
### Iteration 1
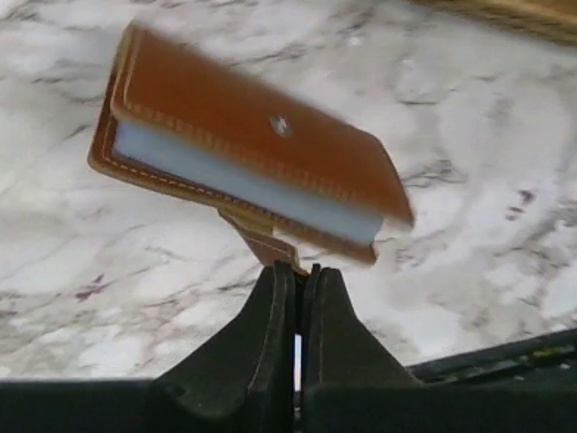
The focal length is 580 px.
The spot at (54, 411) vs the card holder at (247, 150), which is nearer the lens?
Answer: The spot at (54, 411).
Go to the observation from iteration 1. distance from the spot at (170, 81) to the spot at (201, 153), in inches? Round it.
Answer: About 1 inch.
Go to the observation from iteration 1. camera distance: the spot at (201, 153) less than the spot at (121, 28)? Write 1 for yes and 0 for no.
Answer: 1

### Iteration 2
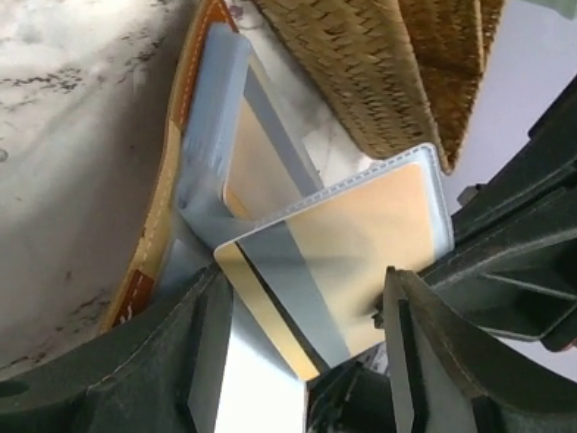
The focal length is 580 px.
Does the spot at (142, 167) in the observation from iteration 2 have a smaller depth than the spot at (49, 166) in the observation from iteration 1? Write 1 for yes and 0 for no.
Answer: 1
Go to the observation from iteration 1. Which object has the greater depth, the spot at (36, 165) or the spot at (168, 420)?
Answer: The spot at (36, 165).

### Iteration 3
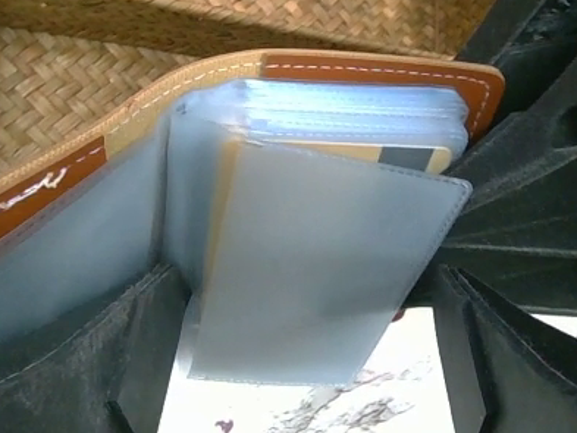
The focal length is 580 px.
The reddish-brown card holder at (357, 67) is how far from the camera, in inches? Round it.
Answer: About 5 inches.
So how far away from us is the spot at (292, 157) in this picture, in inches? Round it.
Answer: About 5 inches.
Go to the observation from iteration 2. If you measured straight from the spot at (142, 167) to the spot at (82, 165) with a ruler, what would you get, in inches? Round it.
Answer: About 1 inch.
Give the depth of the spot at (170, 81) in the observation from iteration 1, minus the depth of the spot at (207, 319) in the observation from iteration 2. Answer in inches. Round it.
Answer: 2 inches.
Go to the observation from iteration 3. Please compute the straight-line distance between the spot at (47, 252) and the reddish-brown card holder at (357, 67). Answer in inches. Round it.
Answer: About 3 inches.
